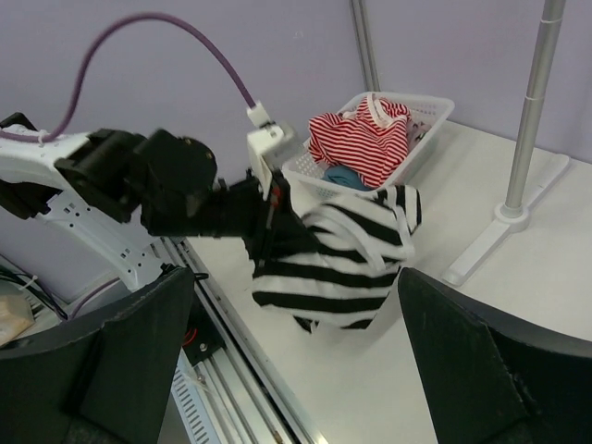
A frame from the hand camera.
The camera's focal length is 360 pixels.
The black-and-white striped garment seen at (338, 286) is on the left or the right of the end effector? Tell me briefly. Right.
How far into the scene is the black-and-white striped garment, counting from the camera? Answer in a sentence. It's about 44.1 centimetres away.
